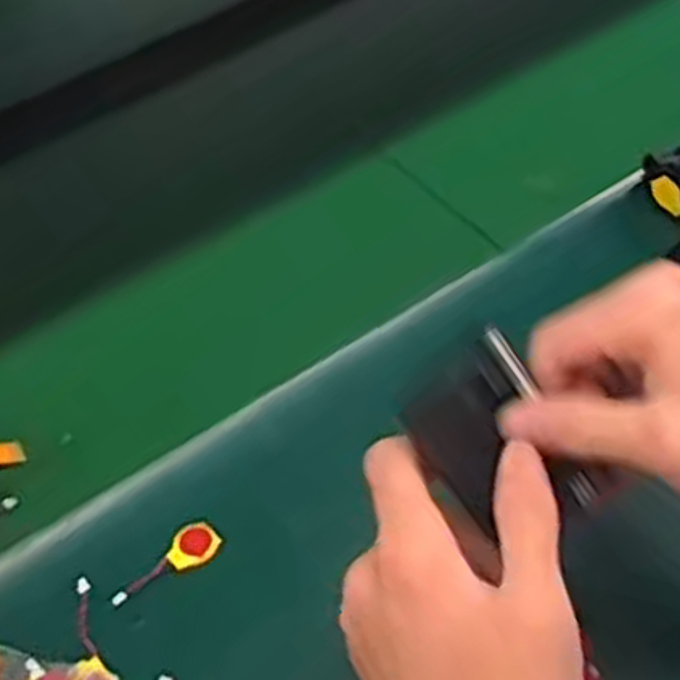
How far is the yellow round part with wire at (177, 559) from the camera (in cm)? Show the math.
Edges: (110, 599), (223, 542)
Real size ≈ 5.8 cm
Size in pixels = sqrt((223 - 110)^2 + (599 - 542)^2) = 127 px
Focal length ≈ 1110 px
Distance = focal length * real size / size in pixels = 1110 * 5.8 / 127 = 50.7 cm
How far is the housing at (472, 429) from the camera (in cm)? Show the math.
Edges: (459, 355), (587, 510)
Real size ≈ 7.4 cm
Size in pixels = sqrt((587 - 459)^2 + (510 - 355)^2) = 201 px
Distance = focal length * real size / size in pixels = 1110 * 7.4 / 201 = 40.9 cm
